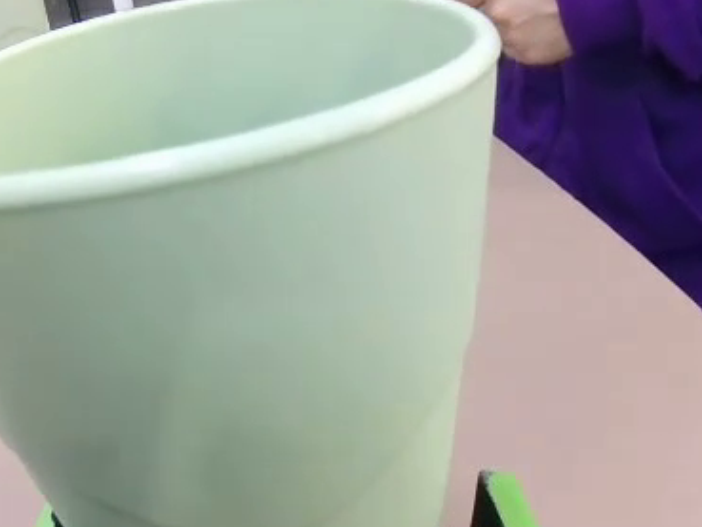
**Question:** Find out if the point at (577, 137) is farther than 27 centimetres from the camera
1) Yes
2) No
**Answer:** 1)

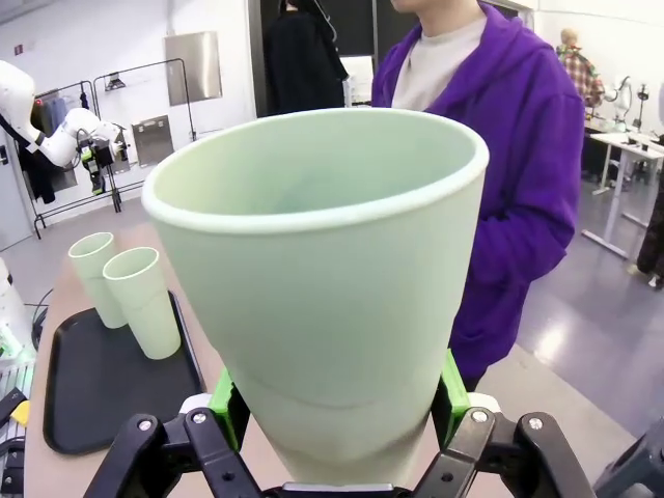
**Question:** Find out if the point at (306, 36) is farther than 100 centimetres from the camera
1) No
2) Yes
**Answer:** 2)

